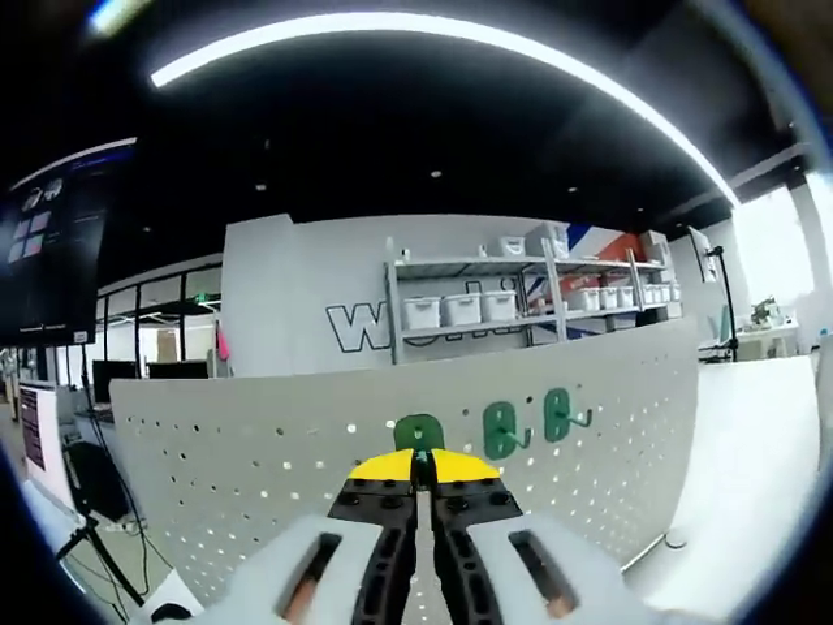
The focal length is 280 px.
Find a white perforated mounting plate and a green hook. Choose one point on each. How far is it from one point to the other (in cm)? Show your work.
White perforated mounting plate: pixel (260, 456), depth ≈ 15.6 cm
Green hook: pixel (418, 434), depth ≈ 12.2 cm
Difference across the image ≈ 12.1 cm
Depth difference = 15.6 - 12.2 = 3.4 cm
Distance = √(difference across the image² + depth difference²) = √(12.1² + 3.4²) = 12.6 cm
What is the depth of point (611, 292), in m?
2.597
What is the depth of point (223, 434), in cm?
15.3
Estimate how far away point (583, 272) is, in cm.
307.8
